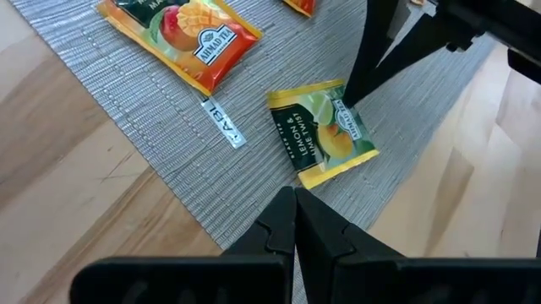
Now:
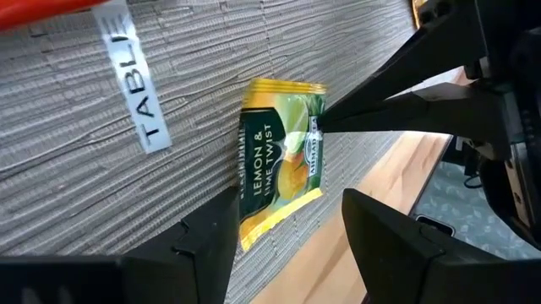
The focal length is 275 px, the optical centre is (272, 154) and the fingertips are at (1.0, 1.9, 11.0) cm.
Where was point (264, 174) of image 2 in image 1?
[304, 141]
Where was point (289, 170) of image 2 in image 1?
[328, 136]
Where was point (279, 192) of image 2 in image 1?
[328, 154]
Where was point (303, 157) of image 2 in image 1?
[338, 127]
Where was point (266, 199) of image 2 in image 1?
[316, 158]
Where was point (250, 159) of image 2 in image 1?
[289, 134]
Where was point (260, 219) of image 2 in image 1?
[317, 172]
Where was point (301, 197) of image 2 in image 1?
[357, 156]
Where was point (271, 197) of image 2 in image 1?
[321, 157]
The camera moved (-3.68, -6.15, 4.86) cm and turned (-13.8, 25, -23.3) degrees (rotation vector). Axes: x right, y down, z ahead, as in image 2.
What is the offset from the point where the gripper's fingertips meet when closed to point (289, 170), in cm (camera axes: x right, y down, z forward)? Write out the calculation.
Same point in image 1: (328, 136)
Lens distortion: small
With the camera's turn undone = (328, 136) rotated by (13.8, -25, 23.3) degrees = (226, 68)
Parallax in y = 68 - 170 = -102 px
Pixels from centre = 68 - 154 = -86 px
Depth = (focal length * move down - pixels from centre * move ahead) / parallax = (275 * (-6.15) - (-86) * 4.86) / (-102) = (-1691.25 - (-417.96)) / (-102) = -1273.29 / (-102) = 12.5 cm
Right of the camera = (x - centre x) * depth / focal length = (289 - 272) * 12.5 / 275 = 0.8 cm
Down from the camera = (y - centre y) * depth / focal length = (170 - 154) * 12.5 / 275 = 0.7 cm
From the fingertips = (right, down, depth) - fingertips = (0.8, 0.7, 12.5) - (1.0, 1.9, 11.0) = (-0.2, -1.2, 1.5) cm
Between the fingers? no
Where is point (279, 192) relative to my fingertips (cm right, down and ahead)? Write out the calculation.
Same point in image 1: (328, 154)
Lens distortion: small
With the camera's turn undone = (328, 154) rotated by (13.8, -25, 23.3) degrees = (218, 85)
Parallax in y = 85 - 192 = -107 px
Pixels from centre = 85 - 154 = -69 px
Depth = (focal length * move down - pixels from centre * move ahead) / parallax = (275 * (-6.15) - (-69) * 4.86) / (-107) = (-1691.25 - (-335.34)) / (-107) = -1355.91 / (-107) = 12.7 cm
Right of the camera = (x - centre x) * depth / focal length = (279 - 272) * 12.7 / 275 = 0.3 cm
Down from the camera = (y - centre y) * depth / focal length = (192 - 154) * 12.7 / 275 = 1.8 cm
From the fingertips = (right, down, depth) - fingertips = (0.3, 1.8, 12.7) - (1.0, 1.9, 11.0) = (-0.7, -0.1, 1.7) cm
Between the fingers? no
